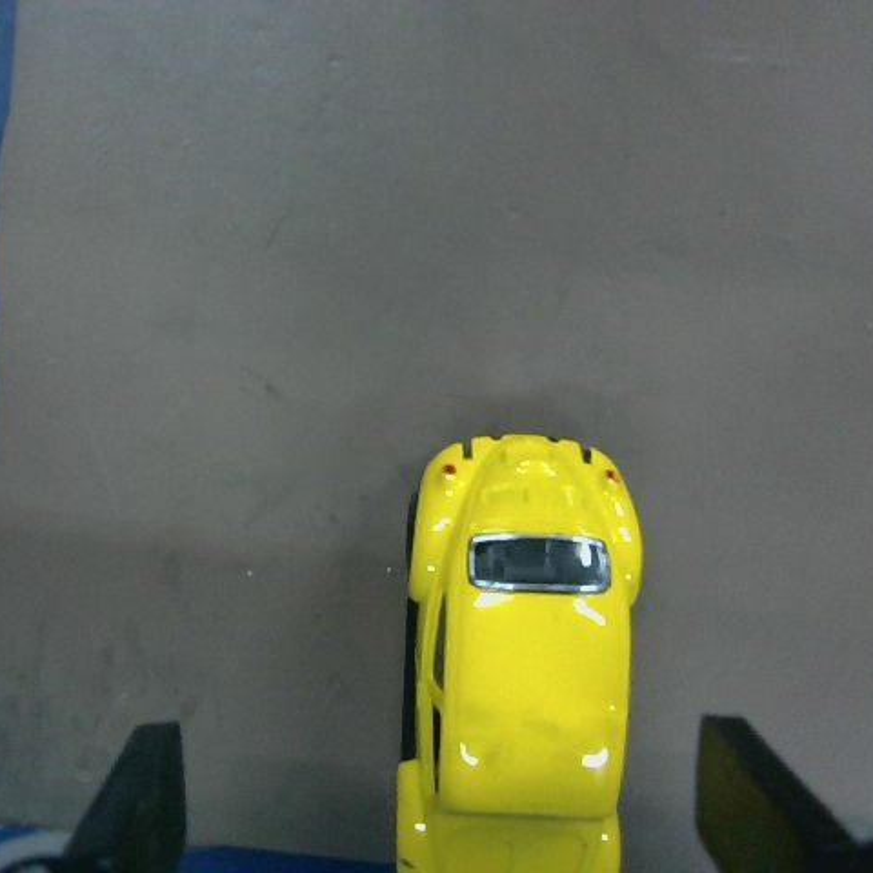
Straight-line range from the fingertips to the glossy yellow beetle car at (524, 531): 4.4 cm.
